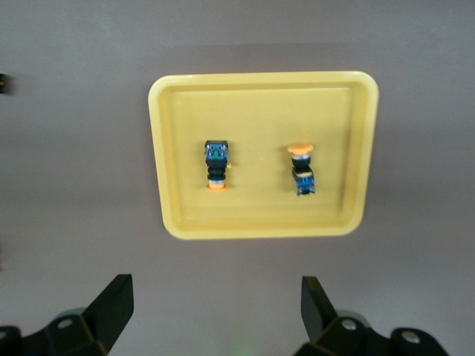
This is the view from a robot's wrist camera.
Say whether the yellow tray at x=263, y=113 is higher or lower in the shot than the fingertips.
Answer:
higher
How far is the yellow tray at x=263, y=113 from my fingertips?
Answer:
33.1 cm
